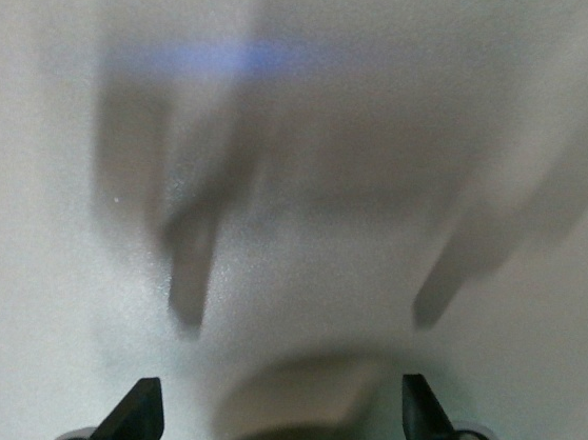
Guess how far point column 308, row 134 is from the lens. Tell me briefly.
The camera sees point column 308, row 134 at a depth of 12.0 cm.

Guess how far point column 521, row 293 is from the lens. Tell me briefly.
The camera sees point column 521, row 293 at a depth of 15.1 cm.

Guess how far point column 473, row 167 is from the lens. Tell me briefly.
The camera sees point column 473, row 167 at a depth of 12.5 cm.

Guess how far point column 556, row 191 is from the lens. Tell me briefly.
The camera sees point column 556, row 191 at a depth of 12.9 cm.

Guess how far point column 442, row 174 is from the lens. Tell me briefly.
The camera sees point column 442, row 174 at a depth of 12.6 cm.

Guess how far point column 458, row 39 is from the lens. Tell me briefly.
The camera sees point column 458, row 39 at a depth of 10.7 cm.

